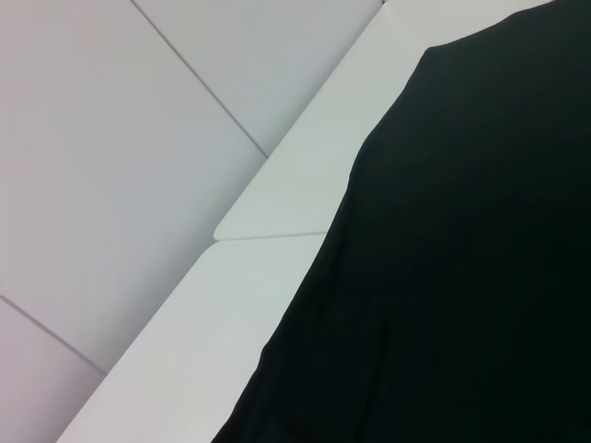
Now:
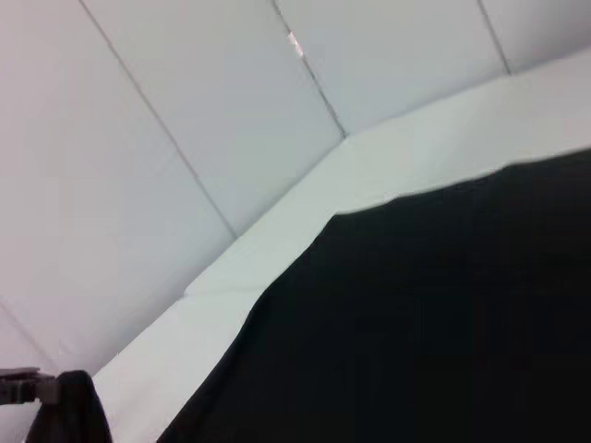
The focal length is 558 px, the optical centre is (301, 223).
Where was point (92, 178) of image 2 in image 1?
[70, 105]
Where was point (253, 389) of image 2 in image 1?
[349, 426]
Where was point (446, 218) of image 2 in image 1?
out of view
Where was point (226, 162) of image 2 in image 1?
[240, 59]
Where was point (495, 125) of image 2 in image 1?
out of view
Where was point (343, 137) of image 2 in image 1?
[381, 3]
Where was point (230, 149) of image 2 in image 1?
[242, 40]
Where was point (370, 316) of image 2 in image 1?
[524, 304]
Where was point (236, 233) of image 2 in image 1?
[267, 151]
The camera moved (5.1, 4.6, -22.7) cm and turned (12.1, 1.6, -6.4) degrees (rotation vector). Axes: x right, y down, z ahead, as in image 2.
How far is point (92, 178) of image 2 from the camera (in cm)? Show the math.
Same point in image 1: (70, 105)
Lens distortion: small
Corrected for the turn = (70, 105) rotated by (-12.1, -1.6, 6.4) degrees = (66, 198)
Disparity in x = 66 - 92 = -26 px
Pixels from centre = 66 - 301 = -235 px
Depth = (focal length * move right - pixels from centre * move ahead) / disparity = (558 * 5.1 - (-235) * (-22.7)) / (-26) = (2845.8 - 5334.5) / (-26) = -2488.7 / (-26) = 95.7 cm
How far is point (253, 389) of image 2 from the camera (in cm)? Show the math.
Same point in image 1: (349, 426)
Lens distortion: small
Corrected for the turn = (349, 426) rotated by (-12.1, -1.6, 6.4) degrees = (305, 576)
Disparity in y = 576 - 389 = 187 px
Pixels from centre = 576 - 223 = 353 px
Depth = (focal length * move down - pixels from centre * move ahead) / disparity = (558 * 4.6 - 353 * (-22.7)) / 187 = (2566.8 - (-8013.1)) / 187 = 10579.9 / 187 = 56.6 cm
